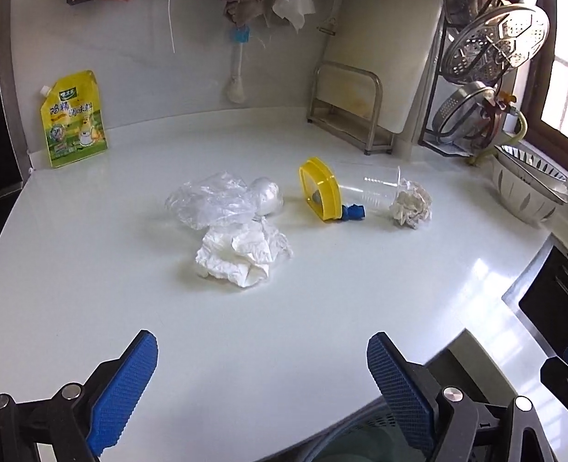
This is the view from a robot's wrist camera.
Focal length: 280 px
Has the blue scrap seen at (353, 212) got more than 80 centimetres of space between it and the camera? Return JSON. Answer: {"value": false}
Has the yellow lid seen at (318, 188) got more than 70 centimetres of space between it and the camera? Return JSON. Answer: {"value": false}
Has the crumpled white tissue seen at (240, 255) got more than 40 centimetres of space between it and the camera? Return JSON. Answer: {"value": false}
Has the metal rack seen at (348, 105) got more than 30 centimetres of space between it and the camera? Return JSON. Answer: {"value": true}
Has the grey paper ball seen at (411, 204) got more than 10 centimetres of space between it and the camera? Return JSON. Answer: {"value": true}
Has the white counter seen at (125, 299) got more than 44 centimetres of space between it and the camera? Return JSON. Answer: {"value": false}
